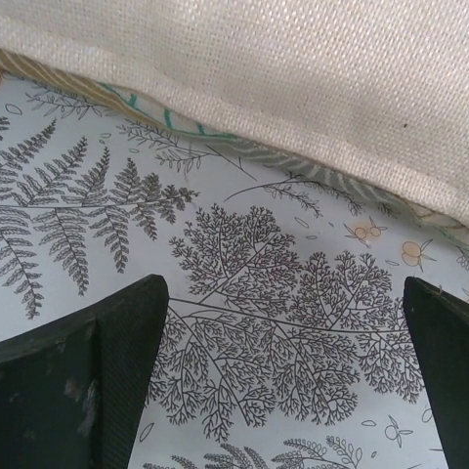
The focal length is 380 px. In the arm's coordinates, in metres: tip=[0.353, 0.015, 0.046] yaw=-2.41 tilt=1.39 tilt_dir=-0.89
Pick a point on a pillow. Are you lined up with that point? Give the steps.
Pillow: at (454, 106)
Where the gripper would land if lowered straight down: (266, 310)
Error right in the image: about 0.038 m
Error up in the image: about 0.035 m
Image right, in the arm's axes = (cos(yaw), sin(yaw)) = (cos(-2.41), sin(-2.41)) = (-0.744, -0.668)
Image up, in the arm's axes = (-sin(yaw), cos(yaw)) = (0.668, -0.744)
Move = error right * image right + error up * image up = 0.038 * (-0.744, -0.668) + 0.035 * (0.668, -0.744) = (-0.005, -0.051) m
New position = tip + move = (0.353, 0.015) + (-0.005, -0.051) = (0.348, -0.036) m
Length of the move = sqrt((-0.005)^2 + (-0.051)^2) = 0.051 m
Lined up (within 0.02 m)? 0.051 >= 0.02, so no
